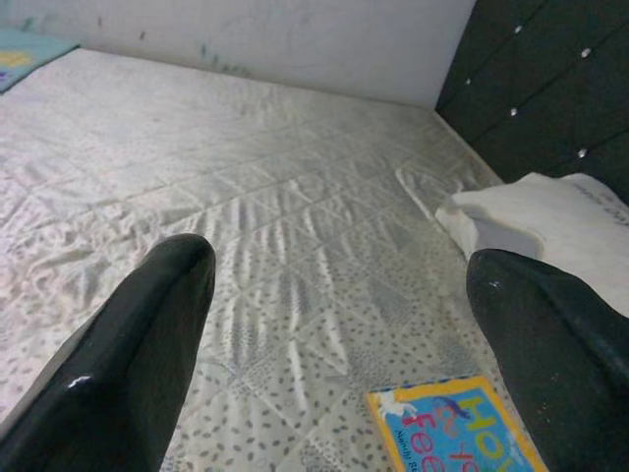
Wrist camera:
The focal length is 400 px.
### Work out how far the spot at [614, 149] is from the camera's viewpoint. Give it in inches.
31.5 in

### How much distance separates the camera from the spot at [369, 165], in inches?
39.5 in

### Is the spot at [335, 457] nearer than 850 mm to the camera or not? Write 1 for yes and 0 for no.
1

